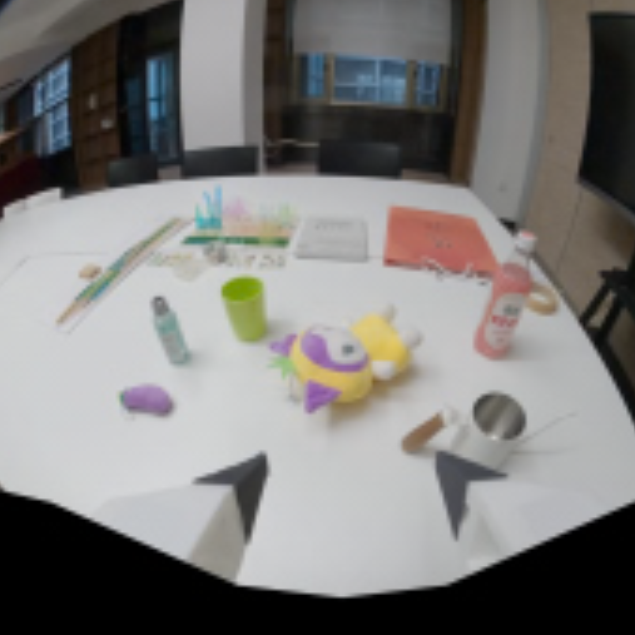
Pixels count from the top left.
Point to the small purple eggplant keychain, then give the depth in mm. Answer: (148, 400), 419 mm
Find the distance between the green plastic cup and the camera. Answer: 501 mm
